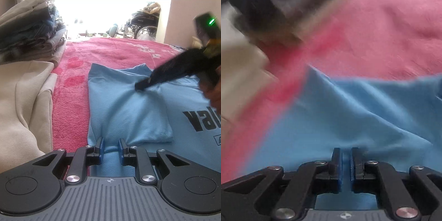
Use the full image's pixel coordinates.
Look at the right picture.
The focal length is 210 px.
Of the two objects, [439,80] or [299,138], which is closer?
[439,80]

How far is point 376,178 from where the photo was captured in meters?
0.086

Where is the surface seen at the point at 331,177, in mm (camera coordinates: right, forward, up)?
(0, 88, -29)

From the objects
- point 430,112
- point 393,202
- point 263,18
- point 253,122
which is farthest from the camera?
point 263,18

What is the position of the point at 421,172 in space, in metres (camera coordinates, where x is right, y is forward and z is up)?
(0.037, 0.078, -0.026)

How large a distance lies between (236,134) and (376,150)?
0.626 ft

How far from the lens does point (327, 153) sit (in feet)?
0.570

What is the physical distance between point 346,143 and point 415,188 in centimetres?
10.0

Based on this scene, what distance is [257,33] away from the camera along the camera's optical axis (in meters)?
0.359

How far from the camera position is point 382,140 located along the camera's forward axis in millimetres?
160

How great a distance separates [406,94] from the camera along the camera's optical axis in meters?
0.175

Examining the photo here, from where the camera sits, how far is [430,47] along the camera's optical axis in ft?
0.680

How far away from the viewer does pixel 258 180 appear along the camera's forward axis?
7.9 centimetres

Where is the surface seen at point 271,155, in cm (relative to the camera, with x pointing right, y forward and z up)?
(-6.0, 19.8, -4.4)

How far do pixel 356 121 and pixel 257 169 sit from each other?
0.108 meters

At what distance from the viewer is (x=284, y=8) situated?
29.7 centimetres

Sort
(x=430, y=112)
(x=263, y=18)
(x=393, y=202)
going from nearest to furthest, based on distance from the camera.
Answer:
(x=393, y=202)
(x=430, y=112)
(x=263, y=18)

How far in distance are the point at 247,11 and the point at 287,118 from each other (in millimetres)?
241

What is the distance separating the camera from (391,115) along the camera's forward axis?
171mm

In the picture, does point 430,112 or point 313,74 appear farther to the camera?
point 313,74

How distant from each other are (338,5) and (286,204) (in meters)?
0.378

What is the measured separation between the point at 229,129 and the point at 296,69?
4.94 inches
